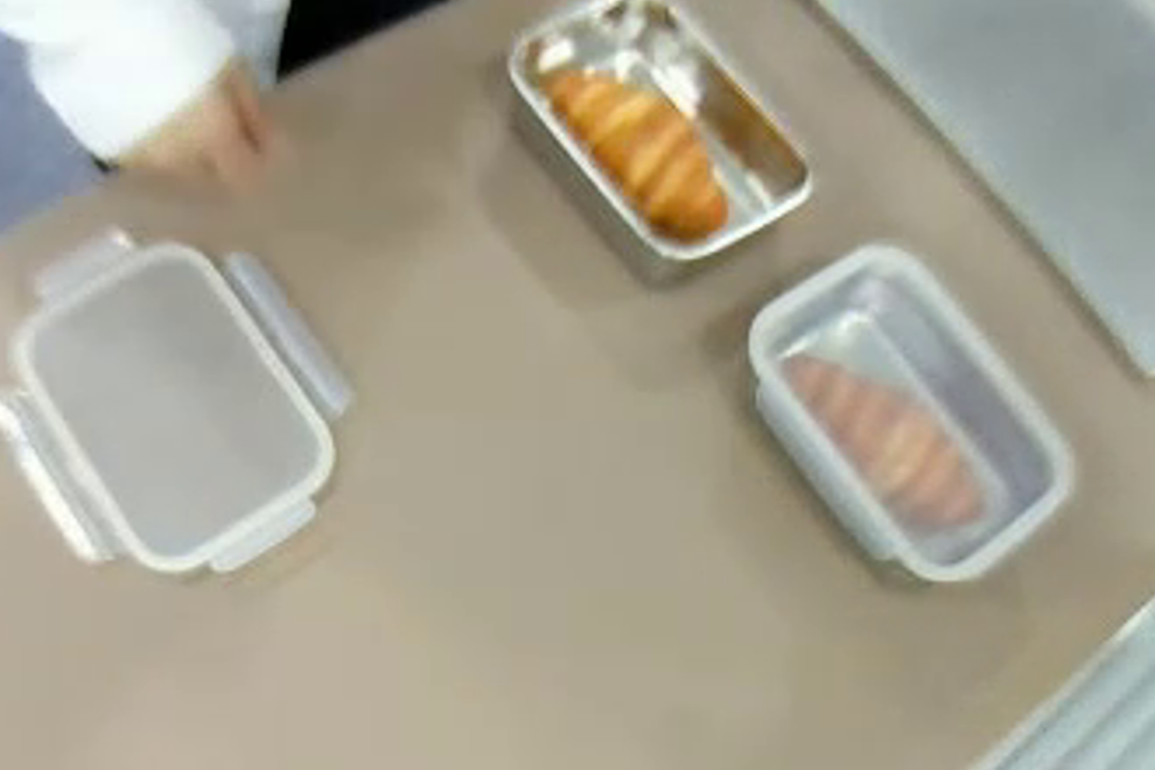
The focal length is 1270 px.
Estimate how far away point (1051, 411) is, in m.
0.785
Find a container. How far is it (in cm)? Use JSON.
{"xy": [873, 313], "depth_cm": 76.4}
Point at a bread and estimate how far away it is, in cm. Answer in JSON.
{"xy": [624, 127], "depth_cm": 74.8}
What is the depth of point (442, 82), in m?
0.790
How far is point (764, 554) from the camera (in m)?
0.725
